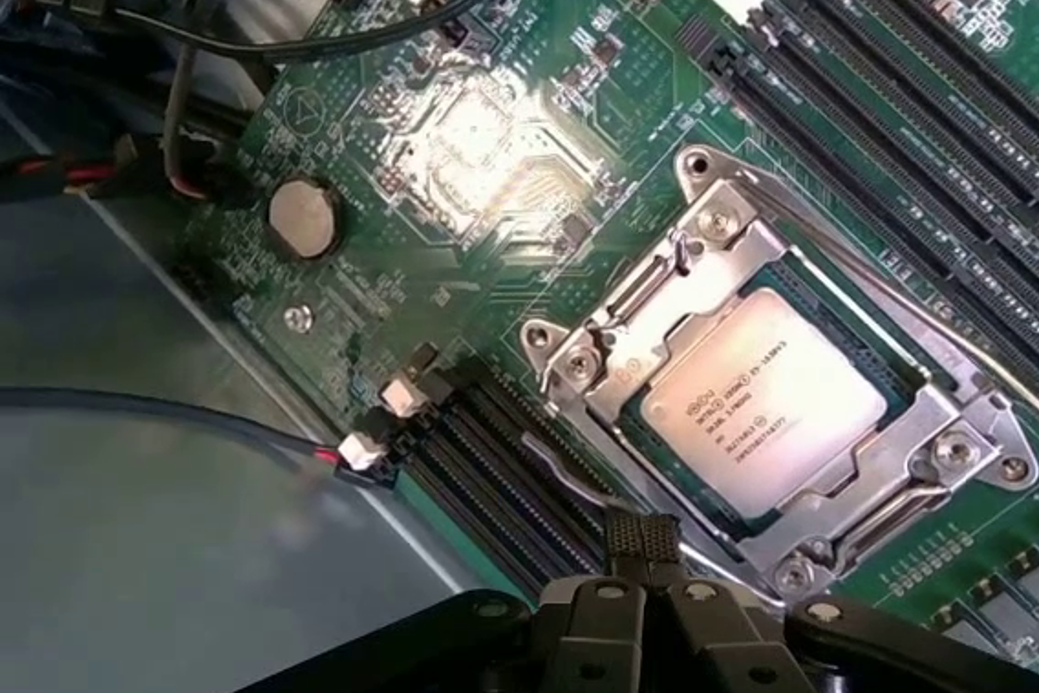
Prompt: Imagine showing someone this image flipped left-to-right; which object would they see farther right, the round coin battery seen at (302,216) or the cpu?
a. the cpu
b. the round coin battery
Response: b

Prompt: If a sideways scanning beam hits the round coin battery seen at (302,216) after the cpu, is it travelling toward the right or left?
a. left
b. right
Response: a

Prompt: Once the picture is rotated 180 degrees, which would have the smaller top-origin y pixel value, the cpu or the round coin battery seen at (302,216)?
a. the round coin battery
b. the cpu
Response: b

